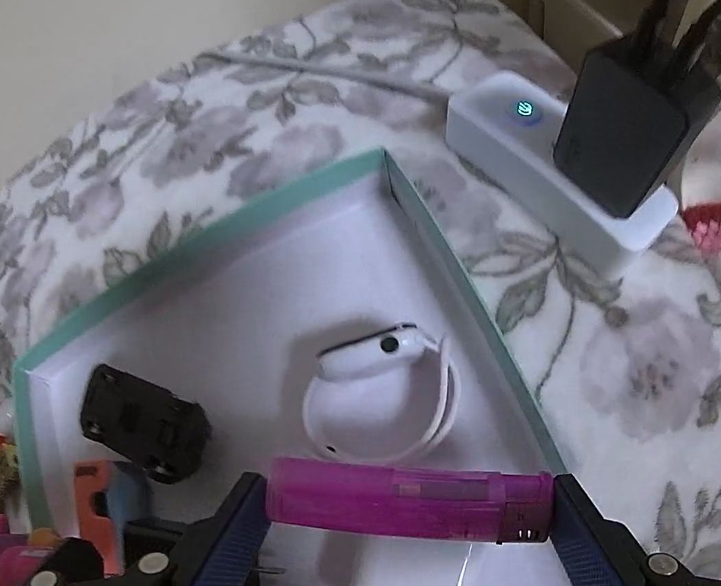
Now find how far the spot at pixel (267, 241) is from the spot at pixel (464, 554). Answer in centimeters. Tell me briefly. It's about 15.6 cm.
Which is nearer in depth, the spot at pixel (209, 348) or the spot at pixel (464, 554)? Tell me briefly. The spot at pixel (464, 554) is closer to the camera.
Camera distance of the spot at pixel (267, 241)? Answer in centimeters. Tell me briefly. Approximately 19.6 cm.
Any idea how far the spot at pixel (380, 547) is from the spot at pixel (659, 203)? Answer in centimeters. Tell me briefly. ~17.6 cm
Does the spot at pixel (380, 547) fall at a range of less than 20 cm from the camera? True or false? True.
